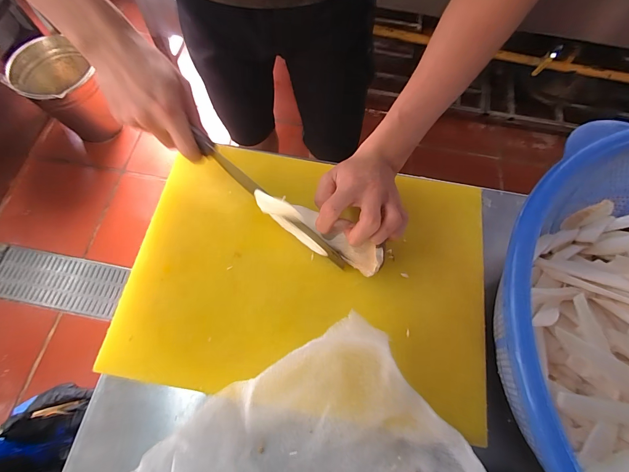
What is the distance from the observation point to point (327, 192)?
0.34 metres

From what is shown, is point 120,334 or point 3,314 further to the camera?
point 3,314

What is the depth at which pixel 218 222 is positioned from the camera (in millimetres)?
373

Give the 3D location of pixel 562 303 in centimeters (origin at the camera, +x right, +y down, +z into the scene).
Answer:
(25.1, 6.9, 31.5)

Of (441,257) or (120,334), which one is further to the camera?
(441,257)

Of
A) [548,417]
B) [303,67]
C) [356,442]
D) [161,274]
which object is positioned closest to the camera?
[548,417]

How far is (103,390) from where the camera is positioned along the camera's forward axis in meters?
0.32

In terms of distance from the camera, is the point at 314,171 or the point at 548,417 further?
the point at 314,171

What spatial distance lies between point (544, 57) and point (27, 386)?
6.892 feet

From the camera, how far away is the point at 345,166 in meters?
0.35

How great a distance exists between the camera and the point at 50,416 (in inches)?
25.04

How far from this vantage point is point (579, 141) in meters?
0.29

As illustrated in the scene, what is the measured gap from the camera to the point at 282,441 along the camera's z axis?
11.83 inches

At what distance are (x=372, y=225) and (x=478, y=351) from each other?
185 millimetres

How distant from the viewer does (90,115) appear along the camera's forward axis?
139.5 centimetres

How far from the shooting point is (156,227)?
37.1 centimetres

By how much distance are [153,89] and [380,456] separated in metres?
0.43

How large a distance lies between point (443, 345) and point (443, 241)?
12.3 cm

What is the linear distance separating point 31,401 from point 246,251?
684 mm

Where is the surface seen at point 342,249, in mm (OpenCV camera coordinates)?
(30, 16, 335)

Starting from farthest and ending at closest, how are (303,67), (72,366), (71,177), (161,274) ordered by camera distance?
(71,177)
(72,366)
(303,67)
(161,274)

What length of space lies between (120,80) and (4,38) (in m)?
2.09

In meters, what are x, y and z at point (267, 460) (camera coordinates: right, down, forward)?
(-0.046, 0.221, 0.294)
